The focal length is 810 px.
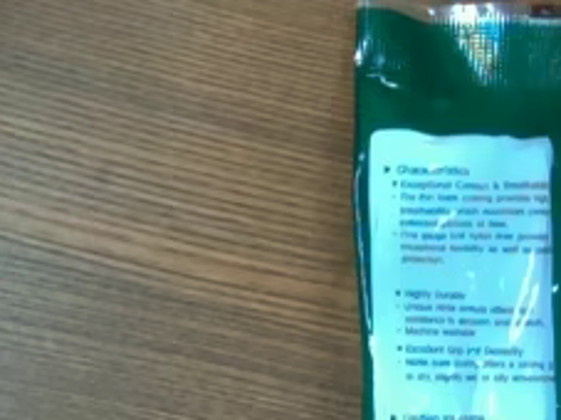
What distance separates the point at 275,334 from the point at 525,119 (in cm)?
9.7

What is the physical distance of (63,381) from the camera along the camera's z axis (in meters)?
0.224

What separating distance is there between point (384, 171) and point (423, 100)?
26mm

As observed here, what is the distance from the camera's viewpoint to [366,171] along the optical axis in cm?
23.4

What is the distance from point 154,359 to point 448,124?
0.358 ft

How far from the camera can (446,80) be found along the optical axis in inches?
9.59

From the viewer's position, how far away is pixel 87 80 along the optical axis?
240 millimetres

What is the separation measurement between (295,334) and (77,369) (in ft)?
0.207

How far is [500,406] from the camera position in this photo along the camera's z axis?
0.716 ft

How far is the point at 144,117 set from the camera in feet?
0.785

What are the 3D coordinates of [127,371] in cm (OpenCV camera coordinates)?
(-4.4, 4.6, 22.6)

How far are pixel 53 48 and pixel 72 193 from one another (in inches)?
1.77

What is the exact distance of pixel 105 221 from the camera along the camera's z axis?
0.233m

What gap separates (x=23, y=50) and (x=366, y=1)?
0.346ft

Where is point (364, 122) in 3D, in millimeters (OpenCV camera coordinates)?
(24, -25, 238)

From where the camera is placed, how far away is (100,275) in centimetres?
23.0

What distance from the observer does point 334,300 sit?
235 millimetres

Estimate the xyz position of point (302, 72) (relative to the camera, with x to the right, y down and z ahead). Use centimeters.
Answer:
(0.7, -4.1, 24.6)

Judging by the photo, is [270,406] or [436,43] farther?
[436,43]
